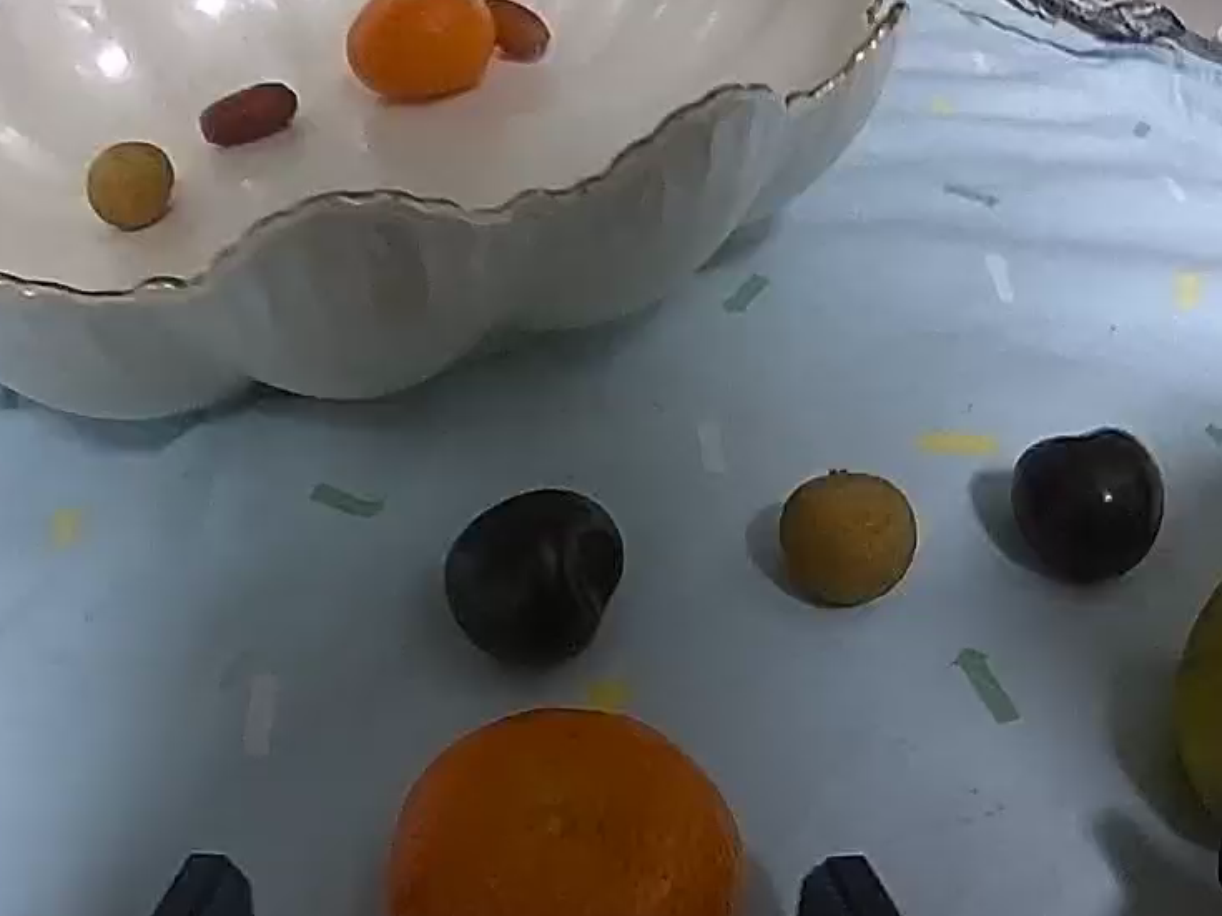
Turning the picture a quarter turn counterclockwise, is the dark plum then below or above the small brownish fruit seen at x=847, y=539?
below

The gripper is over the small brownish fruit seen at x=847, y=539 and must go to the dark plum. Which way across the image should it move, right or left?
left

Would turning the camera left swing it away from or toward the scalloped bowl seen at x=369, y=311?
toward

